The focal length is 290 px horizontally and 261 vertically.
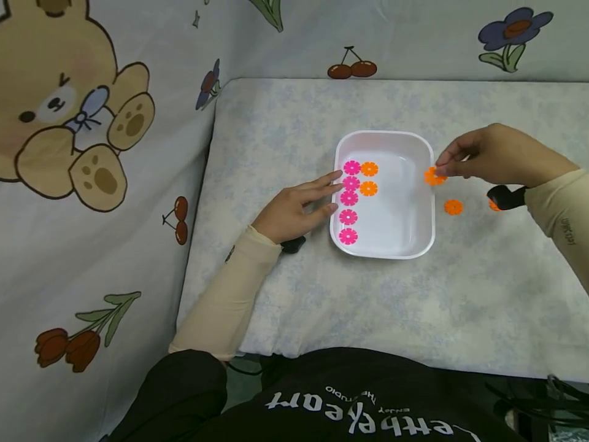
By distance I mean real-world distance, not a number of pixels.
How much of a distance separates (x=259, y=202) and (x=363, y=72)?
0.365 meters

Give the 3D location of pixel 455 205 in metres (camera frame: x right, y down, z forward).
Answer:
(0.290, -0.032, 0.507)

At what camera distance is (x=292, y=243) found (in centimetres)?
49.6

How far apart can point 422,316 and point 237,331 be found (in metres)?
0.296

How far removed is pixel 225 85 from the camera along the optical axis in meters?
0.631

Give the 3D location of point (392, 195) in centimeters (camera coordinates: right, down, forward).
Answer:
(18.0, -5.2, 52.1)

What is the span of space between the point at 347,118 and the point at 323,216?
0.885 feet

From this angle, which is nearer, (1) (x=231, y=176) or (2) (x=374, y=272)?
(2) (x=374, y=272)

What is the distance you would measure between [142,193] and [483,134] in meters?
0.453

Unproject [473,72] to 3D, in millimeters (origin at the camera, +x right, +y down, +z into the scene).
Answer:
(357, -330, 559)

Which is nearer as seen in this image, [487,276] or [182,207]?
[487,276]

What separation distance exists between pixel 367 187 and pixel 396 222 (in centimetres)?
8.8

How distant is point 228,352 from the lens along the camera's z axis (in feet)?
1.431

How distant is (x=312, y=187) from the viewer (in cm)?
44.6

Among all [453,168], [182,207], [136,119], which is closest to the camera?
[136,119]

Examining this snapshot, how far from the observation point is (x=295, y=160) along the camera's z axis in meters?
0.567

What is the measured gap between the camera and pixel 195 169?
0.592 meters

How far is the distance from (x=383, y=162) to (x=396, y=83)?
0.202 metres

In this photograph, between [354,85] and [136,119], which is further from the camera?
[354,85]

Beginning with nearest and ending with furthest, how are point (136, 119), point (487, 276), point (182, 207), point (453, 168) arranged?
point (136, 119) → point (453, 168) → point (487, 276) → point (182, 207)

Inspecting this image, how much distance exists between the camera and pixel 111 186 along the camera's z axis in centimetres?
33.0

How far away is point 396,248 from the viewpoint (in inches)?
19.32

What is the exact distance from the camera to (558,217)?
0.292m
